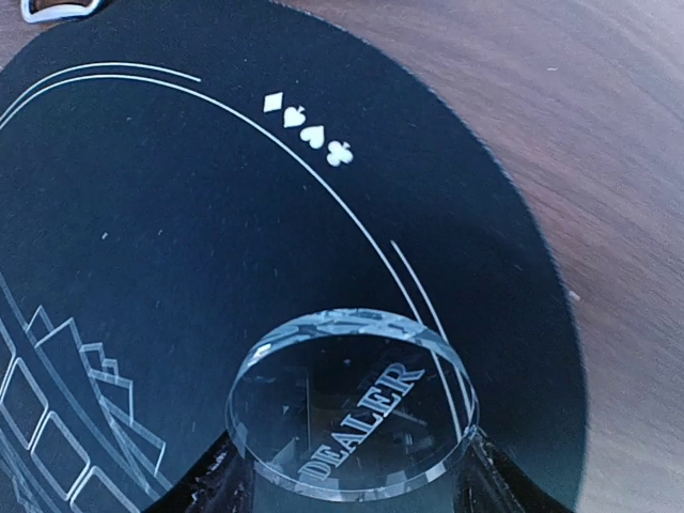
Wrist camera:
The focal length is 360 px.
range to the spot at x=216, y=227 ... 12.3 cm.
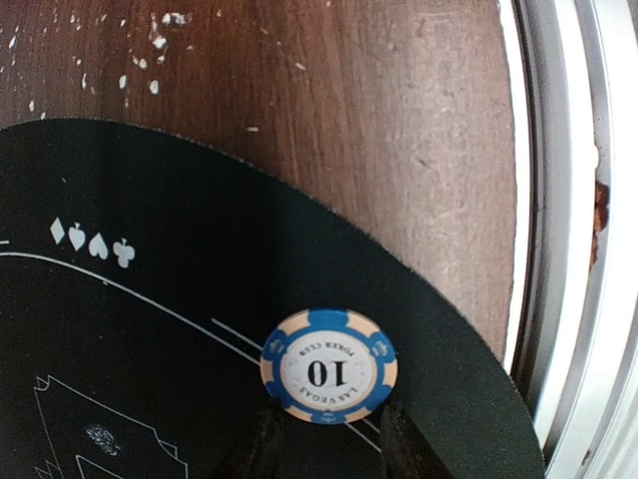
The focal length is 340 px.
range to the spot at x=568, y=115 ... 7.8 cm.
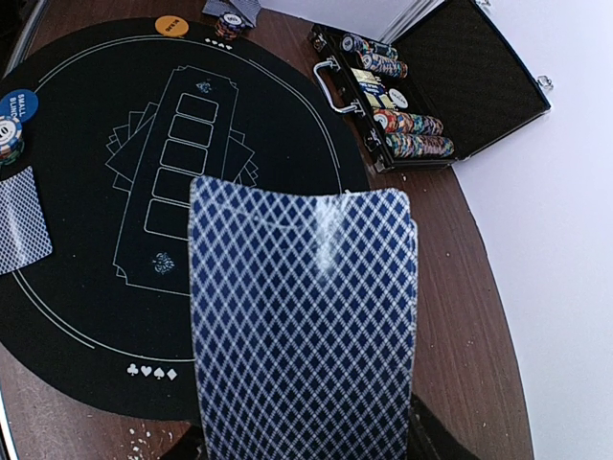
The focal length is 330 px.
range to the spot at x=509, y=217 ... 51.8 cm.
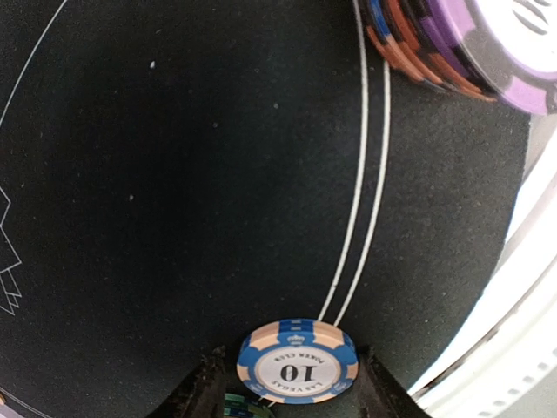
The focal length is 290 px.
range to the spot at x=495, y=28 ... 2.7 cm.
